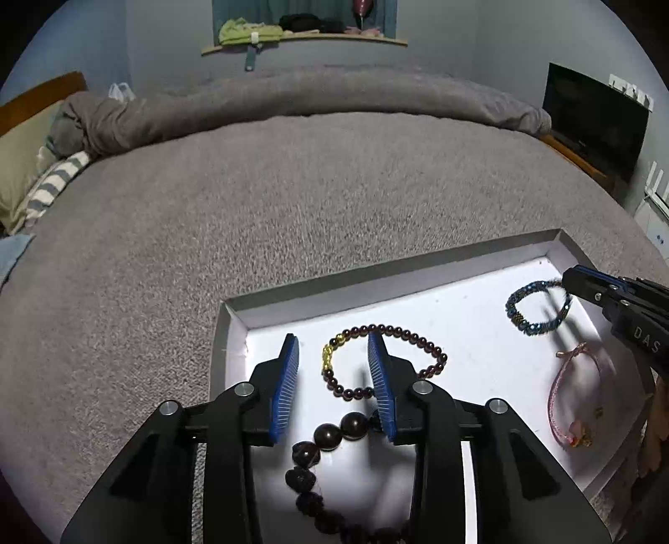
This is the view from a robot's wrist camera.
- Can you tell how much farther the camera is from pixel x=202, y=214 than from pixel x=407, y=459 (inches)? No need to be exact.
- By about 6 inches.
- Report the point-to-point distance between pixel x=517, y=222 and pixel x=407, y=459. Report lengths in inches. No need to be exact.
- They're about 11 inches apart.
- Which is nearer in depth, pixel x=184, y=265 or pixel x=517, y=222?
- Pixel x=184, y=265 is nearer.
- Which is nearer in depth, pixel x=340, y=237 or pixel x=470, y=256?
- Pixel x=470, y=256 is nearer the lens.
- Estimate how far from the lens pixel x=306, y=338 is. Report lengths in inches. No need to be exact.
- The depth is 6 inches.
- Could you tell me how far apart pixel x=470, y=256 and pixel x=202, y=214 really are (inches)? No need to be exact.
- Close to 11 inches.
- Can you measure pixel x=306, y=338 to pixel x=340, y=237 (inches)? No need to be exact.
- Looks like 4 inches.
